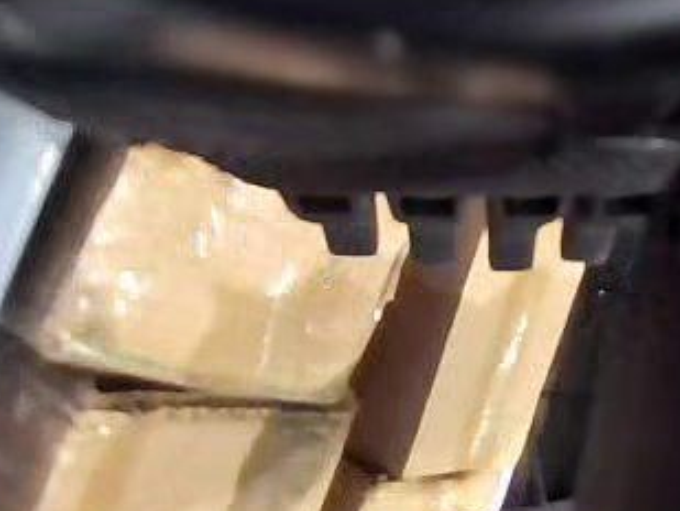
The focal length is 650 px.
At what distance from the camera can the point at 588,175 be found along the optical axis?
6.9cm

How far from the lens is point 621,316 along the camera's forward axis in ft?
0.20

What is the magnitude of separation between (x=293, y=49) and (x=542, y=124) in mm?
22

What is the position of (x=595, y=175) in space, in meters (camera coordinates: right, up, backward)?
(0.028, 0.009, -0.069)

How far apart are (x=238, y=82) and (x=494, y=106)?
22mm

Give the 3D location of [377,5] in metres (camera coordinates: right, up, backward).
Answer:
(0.003, 0.018, -0.050)

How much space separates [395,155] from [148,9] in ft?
0.08

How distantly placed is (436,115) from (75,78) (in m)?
0.03

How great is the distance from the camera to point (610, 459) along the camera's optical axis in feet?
0.20

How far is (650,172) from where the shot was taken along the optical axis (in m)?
0.06

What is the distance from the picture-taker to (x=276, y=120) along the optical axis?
0.06m

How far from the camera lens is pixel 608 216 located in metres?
0.10

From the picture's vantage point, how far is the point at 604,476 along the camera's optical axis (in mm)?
62

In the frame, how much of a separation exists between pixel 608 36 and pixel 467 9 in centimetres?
1.1

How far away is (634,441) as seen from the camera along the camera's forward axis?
2.23 inches

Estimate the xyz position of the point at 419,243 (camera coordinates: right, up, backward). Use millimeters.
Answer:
(16, 2, -133)

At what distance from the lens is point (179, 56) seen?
6.0 cm
